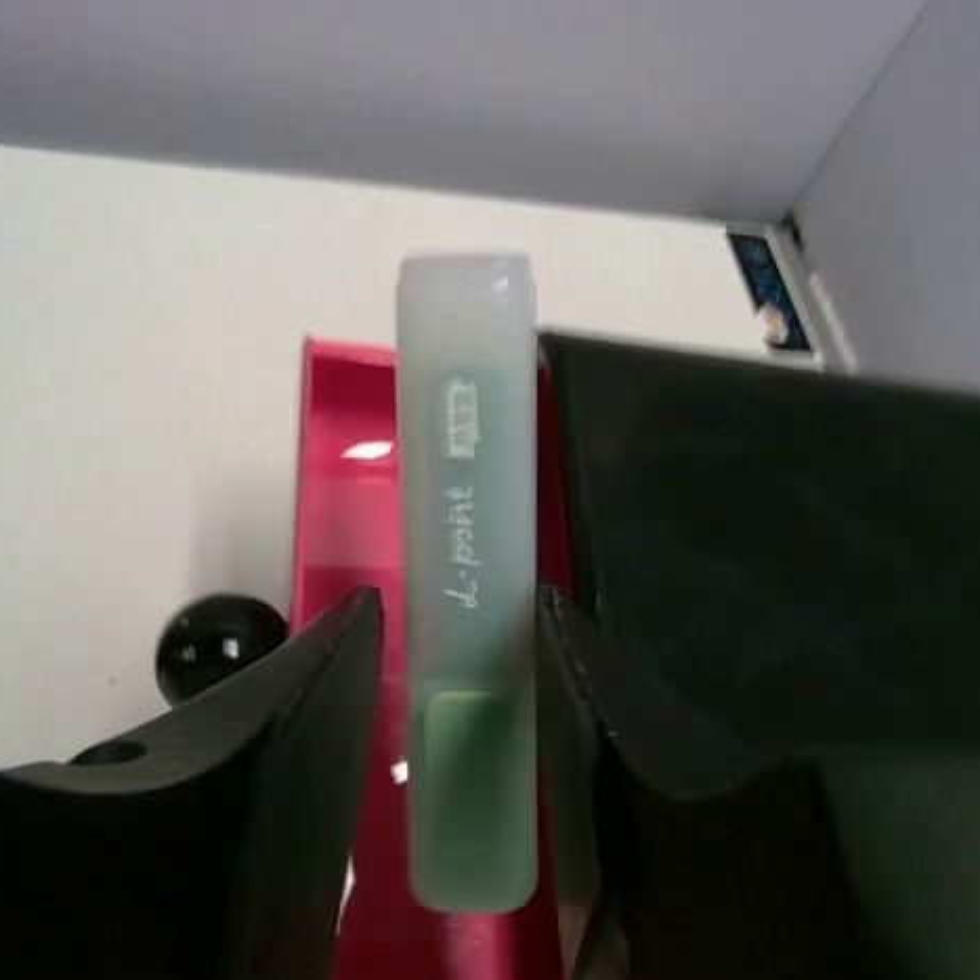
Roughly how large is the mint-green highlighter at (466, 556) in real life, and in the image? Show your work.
Real size ≈ 10.9 cm
Opposite edges: (466, 257), (466, 911)
Apparent size = 911 - 257 = 654 px
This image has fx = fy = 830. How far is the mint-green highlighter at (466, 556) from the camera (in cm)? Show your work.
Distance = focal length · real size / apparent size = 830 · 10.9 / 654 = 13.8 cm
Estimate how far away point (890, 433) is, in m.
0.226
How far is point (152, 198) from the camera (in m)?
0.452
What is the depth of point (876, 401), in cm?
23.3
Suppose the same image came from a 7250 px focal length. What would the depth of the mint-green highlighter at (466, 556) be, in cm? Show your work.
Distance = focal length · real size / apparent size = 7250 · 10.9 / 654 = 120.8 cm
